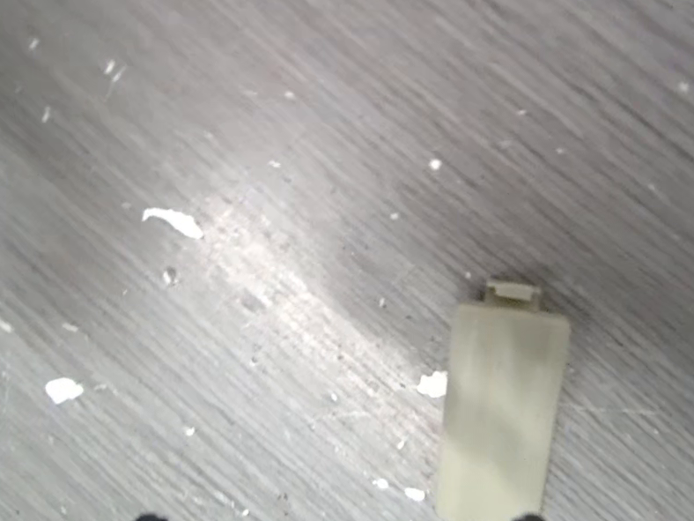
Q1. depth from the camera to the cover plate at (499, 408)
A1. Approx. 0.133 m.

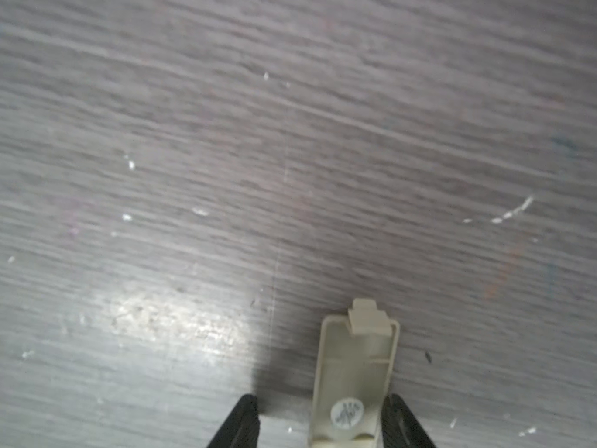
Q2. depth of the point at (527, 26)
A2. Approx. 0.071 m.

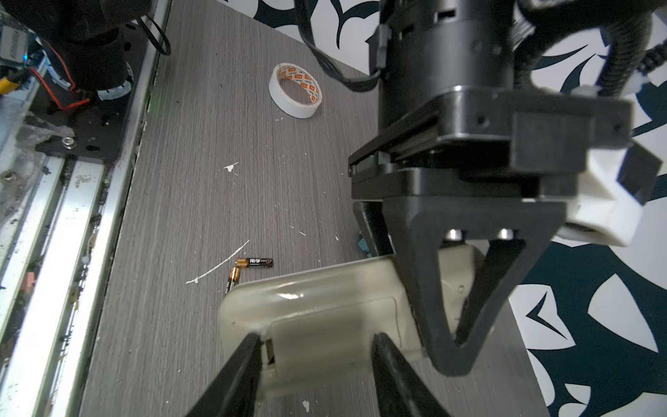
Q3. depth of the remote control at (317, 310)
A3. Approx. 0.099 m.

